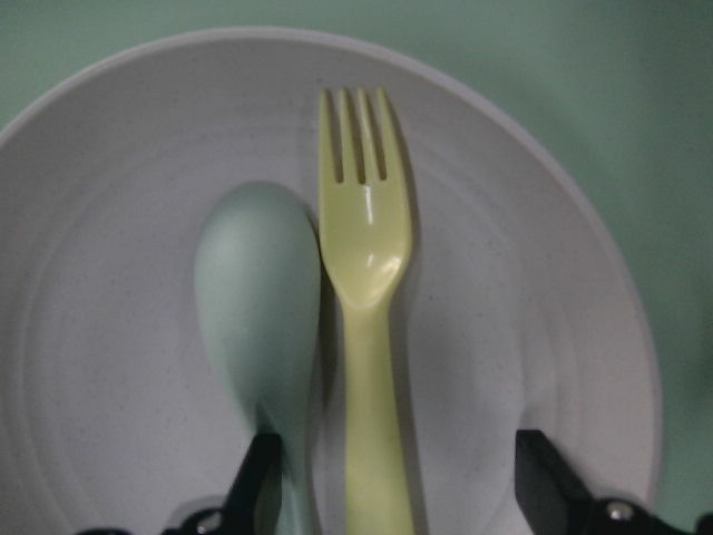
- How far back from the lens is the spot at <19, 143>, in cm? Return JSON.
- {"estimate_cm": 13.2}
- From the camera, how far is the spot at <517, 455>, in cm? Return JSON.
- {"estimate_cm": 14.9}
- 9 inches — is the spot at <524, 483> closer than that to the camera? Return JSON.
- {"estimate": true}
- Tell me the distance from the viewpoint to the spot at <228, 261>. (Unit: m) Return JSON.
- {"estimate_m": 0.141}
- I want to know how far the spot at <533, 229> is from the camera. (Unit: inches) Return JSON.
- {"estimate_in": 5.2}
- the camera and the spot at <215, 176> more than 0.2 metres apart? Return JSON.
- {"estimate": false}
